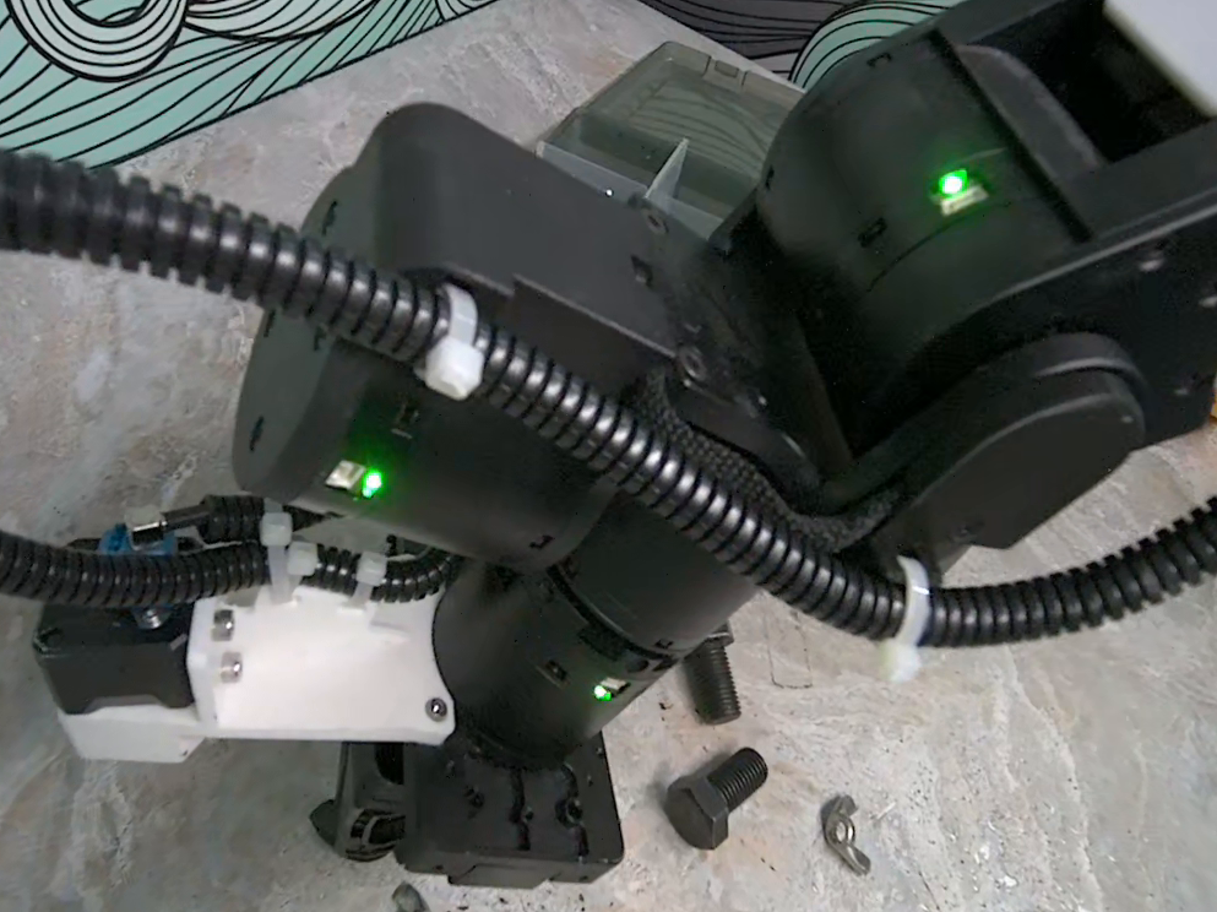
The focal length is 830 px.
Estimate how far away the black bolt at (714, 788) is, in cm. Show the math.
Physical size ~ 4.0 cm
Edges: (682, 836), (741, 749)
Apparent size = sqrt((741 - 682)**2 + (836 - 749)**2) = 105 px
Depth = focal length * physical size / apparent size = 830 * 4.0 / 105 = 31.6 cm
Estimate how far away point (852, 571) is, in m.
0.142
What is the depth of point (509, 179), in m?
0.136
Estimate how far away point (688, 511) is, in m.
0.130
